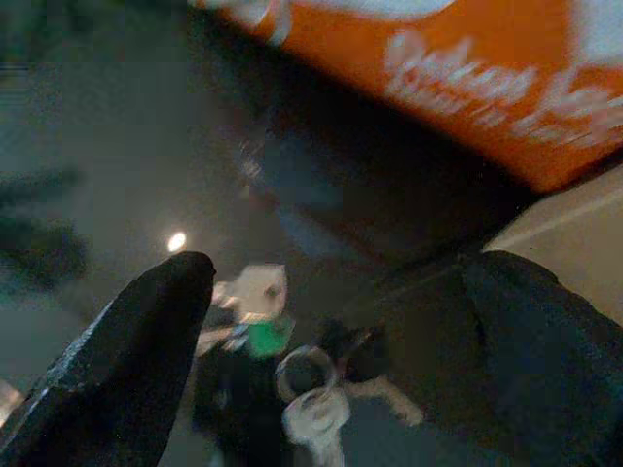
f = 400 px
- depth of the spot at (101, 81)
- The range from the camera to the spot at (101, 81) is 21.6 cm.
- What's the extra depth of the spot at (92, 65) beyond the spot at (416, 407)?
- The front-to-back separation from the spot at (416, 407) back to the spot at (92, 65) is 3.7 cm.
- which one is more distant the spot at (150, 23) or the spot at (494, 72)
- Given the spot at (150, 23) and the spot at (494, 72), the farther one from the lens is the spot at (150, 23).
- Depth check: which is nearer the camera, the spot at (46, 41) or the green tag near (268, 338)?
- Checking the spot at (46, 41) against the green tag near (268, 338), the one with less depth is the green tag near (268, 338).
